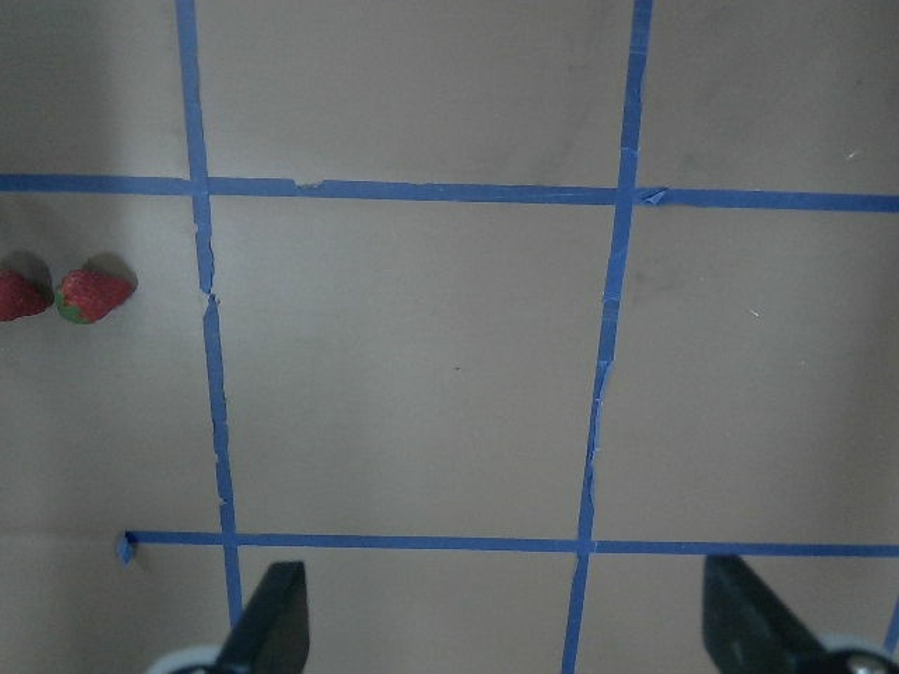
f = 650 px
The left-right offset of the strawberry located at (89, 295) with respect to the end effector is 217 mm to the left.
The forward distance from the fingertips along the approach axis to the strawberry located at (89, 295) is 209 mm.
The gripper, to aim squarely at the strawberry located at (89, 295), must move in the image up.
